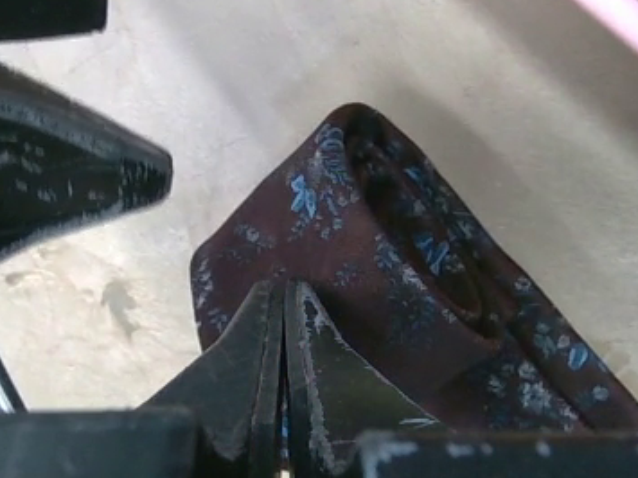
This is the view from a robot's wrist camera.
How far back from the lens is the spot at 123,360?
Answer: Approx. 258 mm.
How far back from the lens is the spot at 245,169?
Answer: Approx. 228 mm.
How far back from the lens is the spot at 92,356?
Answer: Approx. 266 mm.
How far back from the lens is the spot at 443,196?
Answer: Approx. 187 mm.
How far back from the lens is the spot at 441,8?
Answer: Approx. 194 mm.
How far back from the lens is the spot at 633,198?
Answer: Approx. 174 mm.
